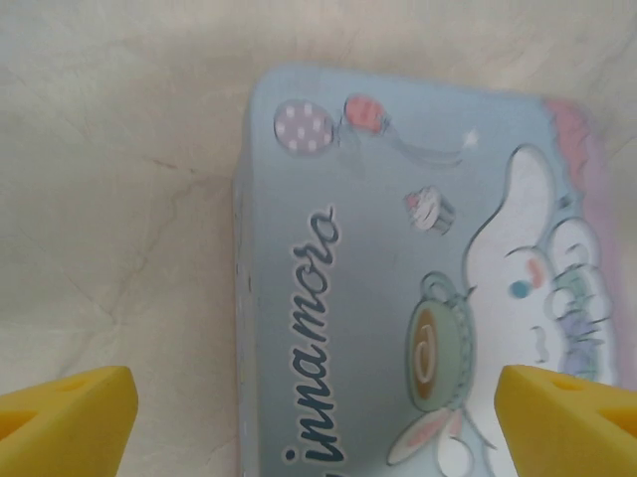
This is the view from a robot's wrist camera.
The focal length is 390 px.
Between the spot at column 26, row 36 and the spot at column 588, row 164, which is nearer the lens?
spot at column 588, row 164
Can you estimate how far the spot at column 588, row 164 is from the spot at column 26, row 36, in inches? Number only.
8.8
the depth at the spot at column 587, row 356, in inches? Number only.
4.9
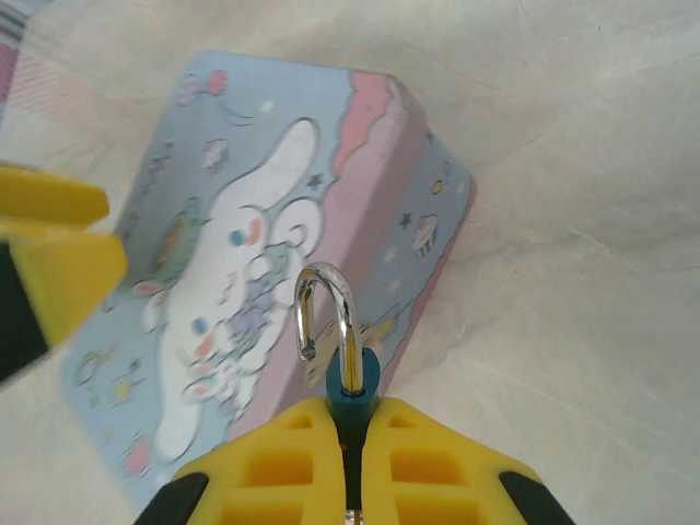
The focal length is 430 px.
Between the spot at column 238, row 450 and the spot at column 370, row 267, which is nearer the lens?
spot at column 238, row 450
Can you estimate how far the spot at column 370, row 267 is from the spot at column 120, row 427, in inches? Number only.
4.8
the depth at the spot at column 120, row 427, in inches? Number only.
6.7
